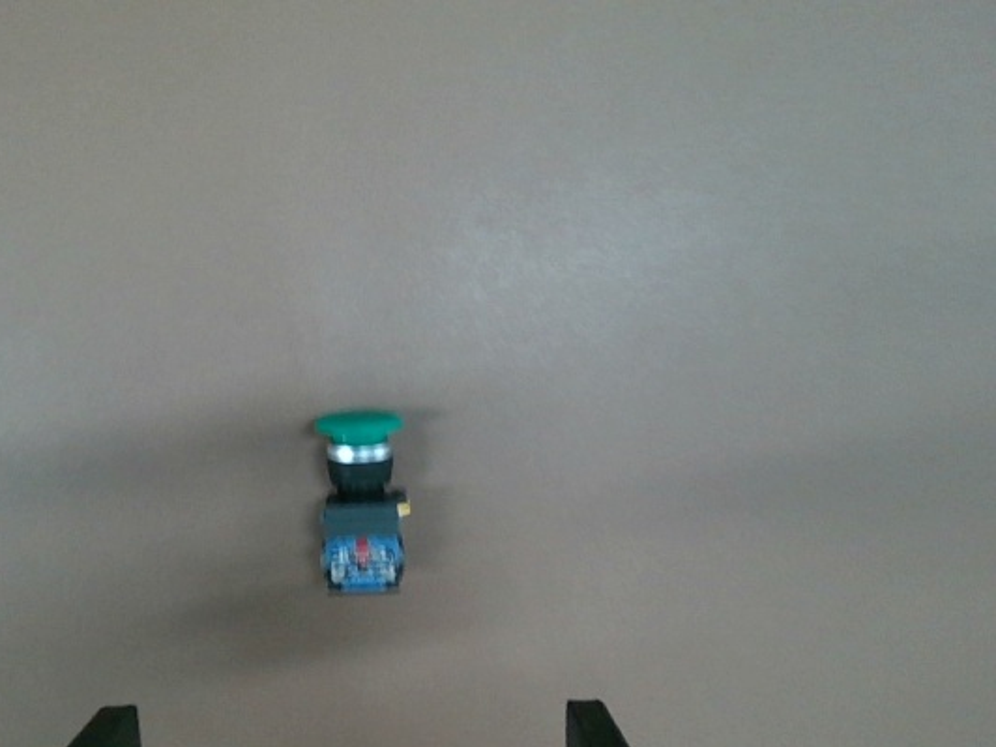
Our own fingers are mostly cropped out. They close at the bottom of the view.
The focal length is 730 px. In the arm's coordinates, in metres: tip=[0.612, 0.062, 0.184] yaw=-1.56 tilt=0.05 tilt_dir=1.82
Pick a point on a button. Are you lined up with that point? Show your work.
Button: at (362, 510)
Going straight down, the gripper lands at: (388, 545)
Error right in the picture ≈ -0.011 m
Error up in the picture ≈ 0.015 m
Picture right, in the arm's axes = (cos(yaw), sin(yaw)) = (cos(-1.56), sin(-1.56)) = (0.011, -1.000)
Picture up, in the arm's axes = (-sin(yaw), cos(yaw)) = (1.000, 0.011)
Move = error right × picture right + error up × picture up = -0.011 × (0.011, -1.000) + 0.015 × (1.000, 0.011) = (0.015, 0.011) m
New position = tip + move = (0.612, 0.062) + (0.015, 0.011) = (0.627, 0.073) m
Length of the move = √(0.015² + 0.011²) = 0.019 m
Lined up (within 0.02 m)? 0.019 < 0.02, so yes
